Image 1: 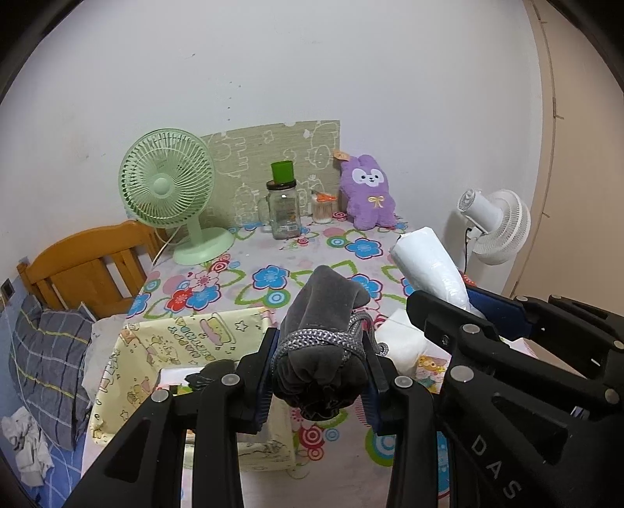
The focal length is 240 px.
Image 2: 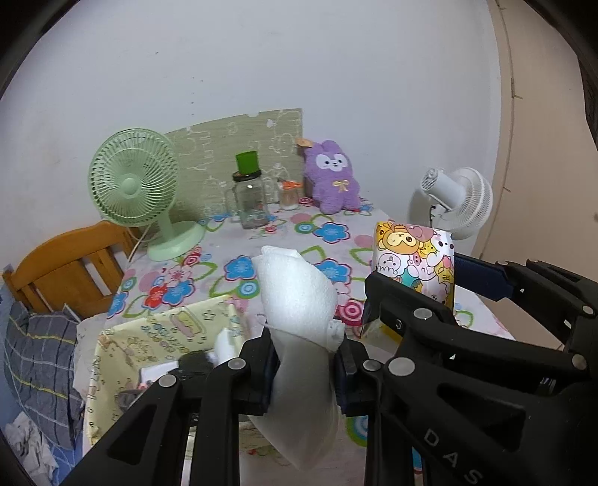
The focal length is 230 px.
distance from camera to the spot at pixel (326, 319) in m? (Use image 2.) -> 0.087 m
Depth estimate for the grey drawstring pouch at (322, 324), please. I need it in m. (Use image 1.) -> 0.087 m
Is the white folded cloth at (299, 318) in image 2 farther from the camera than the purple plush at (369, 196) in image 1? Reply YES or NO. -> NO
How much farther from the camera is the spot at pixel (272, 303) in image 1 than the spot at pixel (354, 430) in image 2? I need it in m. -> 0.203 m
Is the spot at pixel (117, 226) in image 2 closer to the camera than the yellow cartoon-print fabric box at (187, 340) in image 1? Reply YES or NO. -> NO
